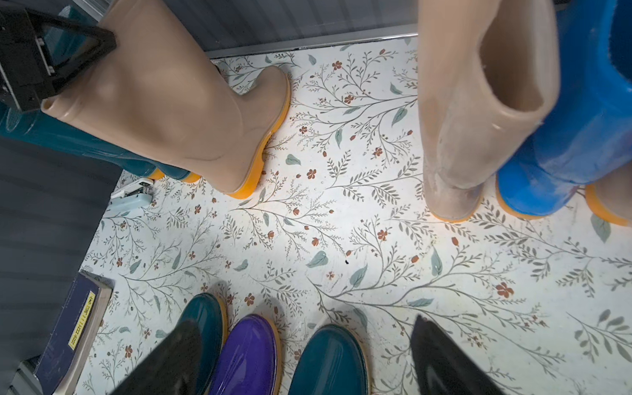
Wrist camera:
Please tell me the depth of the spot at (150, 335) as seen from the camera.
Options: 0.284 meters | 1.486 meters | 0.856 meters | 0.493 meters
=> 0.493 meters
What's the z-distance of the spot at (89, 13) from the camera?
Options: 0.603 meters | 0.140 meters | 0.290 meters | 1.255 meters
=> 0.603 meters
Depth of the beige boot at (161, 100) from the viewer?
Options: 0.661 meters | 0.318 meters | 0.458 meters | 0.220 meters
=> 0.318 meters
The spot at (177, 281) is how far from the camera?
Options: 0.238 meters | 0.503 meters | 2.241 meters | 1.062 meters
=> 0.503 meters
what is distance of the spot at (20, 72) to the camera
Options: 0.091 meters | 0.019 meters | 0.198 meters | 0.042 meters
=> 0.198 meters
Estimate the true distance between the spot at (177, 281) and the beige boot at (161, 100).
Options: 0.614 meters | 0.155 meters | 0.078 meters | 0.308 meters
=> 0.308 meters
